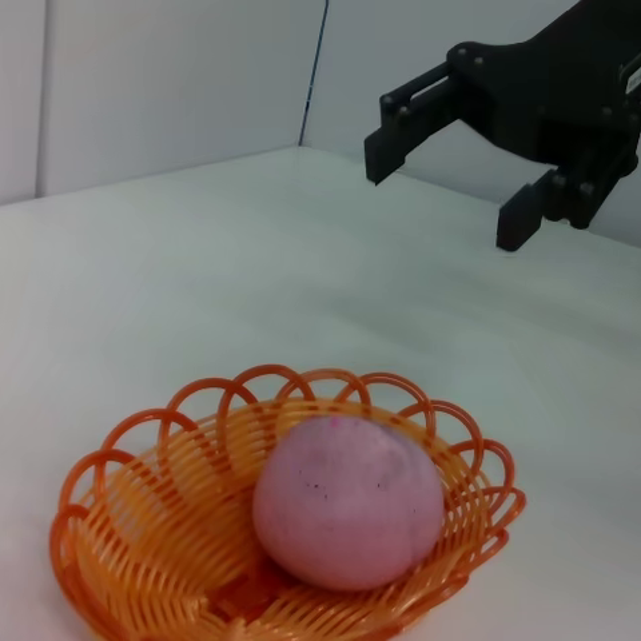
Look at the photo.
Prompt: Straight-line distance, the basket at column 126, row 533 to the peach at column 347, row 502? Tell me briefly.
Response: roughly 6.8 centimetres

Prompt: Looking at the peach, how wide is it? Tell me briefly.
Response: About 6.2 centimetres across.

